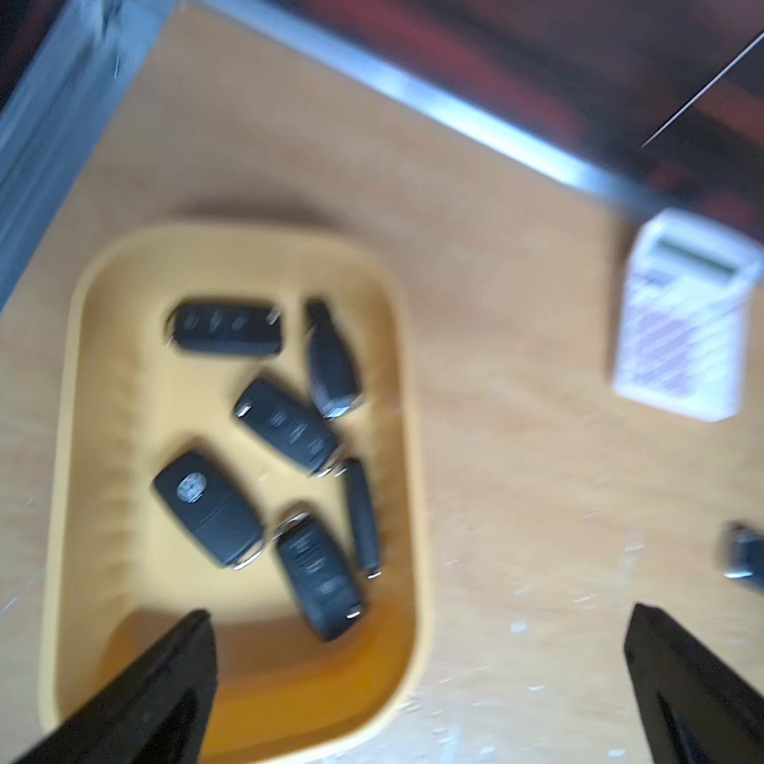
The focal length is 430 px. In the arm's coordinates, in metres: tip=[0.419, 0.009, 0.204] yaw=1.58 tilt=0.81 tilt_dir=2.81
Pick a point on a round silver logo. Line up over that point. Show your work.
Round silver logo: pixel (191, 486)
Going straight down, the gripper lands at: (319, 561)
Gap right in the picture ≈ -0.075 m
Gap up in the picture ≈ 0.041 m
Picture right, in the arm's axes = (cos(yaw), sin(yaw)) = (cos(1.58), sin(1.58)) = (-0.009, 1.000)
Picture up, in the arm's axes = (-sin(yaw), cos(yaw)) = (-1.000, -0.009)
Move = gap right × picture right + gap up × picture up = -0.075 × (-0.009, 1.000) + 0.041 × (-1.000, -0.009) = (-0.040, -0.075) m
Goal = tip + move = (0.419, 0.009) + (-0.040, -0.075) = (0.379, -0.066) m
Distance to move = √((-0.040)² + (-0.075)²) = 0.085 m
Lined up to begin with (within 0.02 m)? 0.085 ≥ 0.02, so no
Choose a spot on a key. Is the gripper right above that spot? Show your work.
Key: pixel (216, 327)
Going straight down, the gripper lands at: (319, 561)
Gap right in the picture ≈ -0.072 m
Gap up in the picture ≈ 0.134 m
Picture right, in the arm's axes = (cos(yaw), sin(yaw)) = (cos(1.58), sin(1.58)) = (-0.009, 1.000)
Picture up, in the arm's axes = (-sin(yaw), cos(yaw)) = (-1.000, -0.009)
Move = gap right × picture right + gap up × picture up = -0.072 × (-0.009, 1.000) + 0.134 × (-1.000, -0.009) = (-0.133, -0.073) m
Goal = tip + move = (0.419, 0.009) + (-0.133, -0.073) = (0.286, -0.064) m
Distance to move = √((-0.133)² + (-0.073)²) = 0.152 m
Lined up (within 0.02 m)? 0.152 ≥ 0.02, so no
